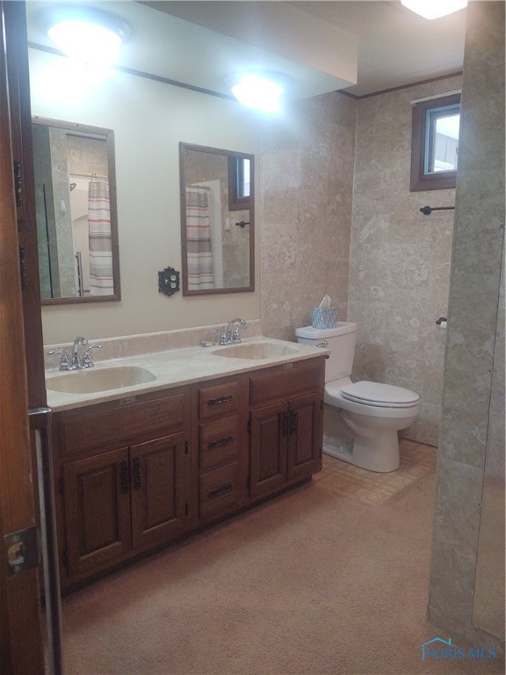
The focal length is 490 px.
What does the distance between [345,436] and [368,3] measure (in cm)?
247

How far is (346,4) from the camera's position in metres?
2.18

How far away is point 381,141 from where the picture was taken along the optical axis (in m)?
3.45

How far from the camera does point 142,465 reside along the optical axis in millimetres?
2047

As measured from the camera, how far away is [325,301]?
325 centimetres

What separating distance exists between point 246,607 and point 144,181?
1.99 m

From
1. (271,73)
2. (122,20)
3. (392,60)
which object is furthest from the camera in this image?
(392,60)

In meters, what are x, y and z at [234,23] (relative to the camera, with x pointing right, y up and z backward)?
(-0.08, 1.29, -2.02)

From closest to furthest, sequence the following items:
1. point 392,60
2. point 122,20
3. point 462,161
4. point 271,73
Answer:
1. point 462,161
2. point 122,20
3. point 271,73
4. point 392,60

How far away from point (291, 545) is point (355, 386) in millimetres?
1208

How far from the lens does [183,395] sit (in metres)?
2.14

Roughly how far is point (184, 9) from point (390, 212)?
2.07 meters

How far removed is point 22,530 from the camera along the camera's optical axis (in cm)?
74

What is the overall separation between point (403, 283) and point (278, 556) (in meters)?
2.09

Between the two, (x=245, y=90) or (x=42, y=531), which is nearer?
(x=42, y=531)

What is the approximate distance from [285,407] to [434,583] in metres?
1.09

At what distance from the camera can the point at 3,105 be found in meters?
0.69

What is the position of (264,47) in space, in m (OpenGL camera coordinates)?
(0.05, 1.26, -2.14)

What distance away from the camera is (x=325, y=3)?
7.13ft

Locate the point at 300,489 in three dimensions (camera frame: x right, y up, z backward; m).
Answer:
(0.28, -0.87, -2.83)

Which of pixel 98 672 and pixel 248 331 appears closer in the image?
pixel 98 672

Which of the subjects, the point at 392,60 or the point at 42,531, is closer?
the point at 42,531

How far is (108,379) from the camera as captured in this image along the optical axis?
2.32 m
